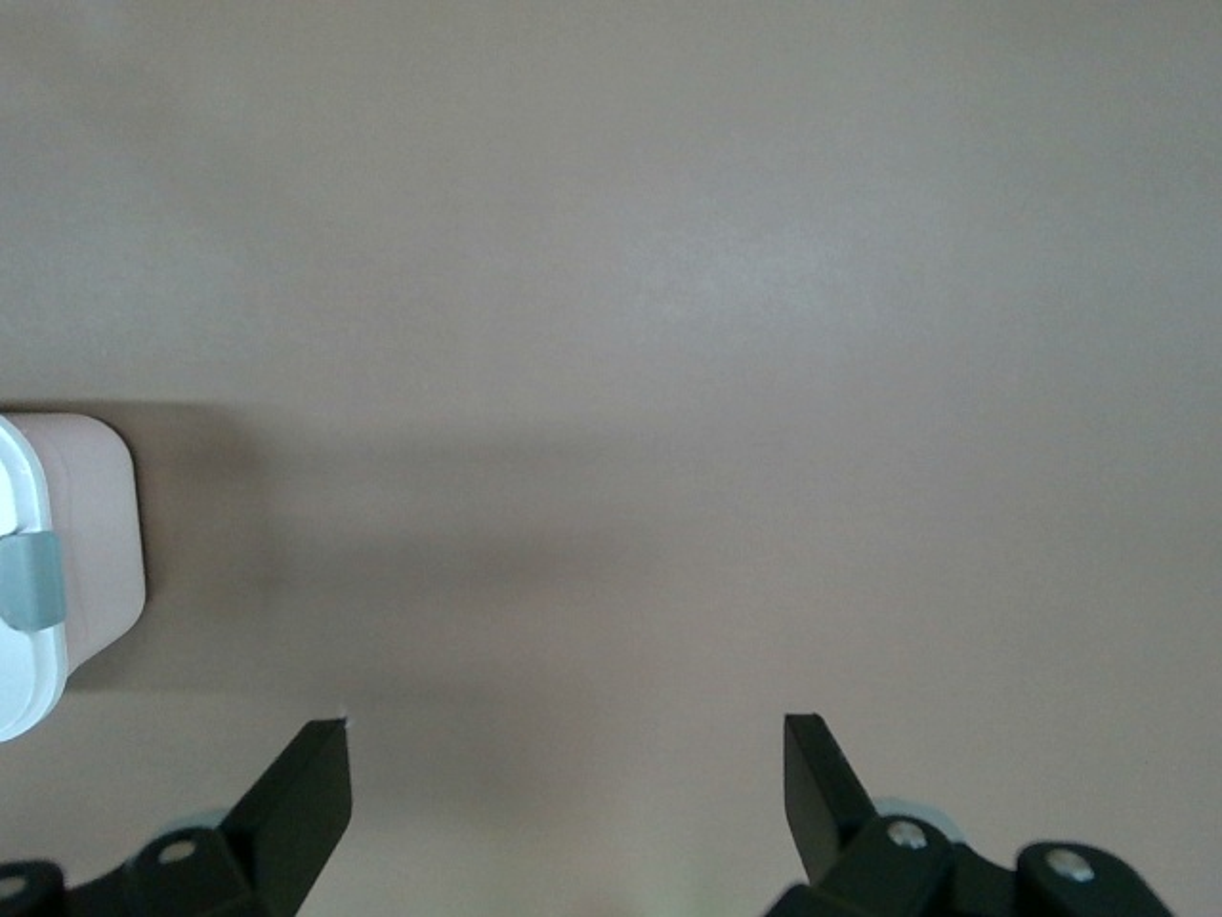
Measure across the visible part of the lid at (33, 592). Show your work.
Actual size ≈ 18.8 cm
Endpoints: (33, 449), (33, 725)
Size in pixels = 725 - 449 = 276 px
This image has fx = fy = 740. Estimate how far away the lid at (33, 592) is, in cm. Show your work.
Distance = focal length * actual size / size in pixels = 740 * 18.8 / 276 = 50.4 cm
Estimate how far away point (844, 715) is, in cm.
63.9
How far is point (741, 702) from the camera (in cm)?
63.9
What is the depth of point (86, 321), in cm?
60.2
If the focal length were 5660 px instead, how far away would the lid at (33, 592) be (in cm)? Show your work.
Distance = focal length * actual size / size in pixels = 5660 * 18.8 / 276 = 385.5 cm
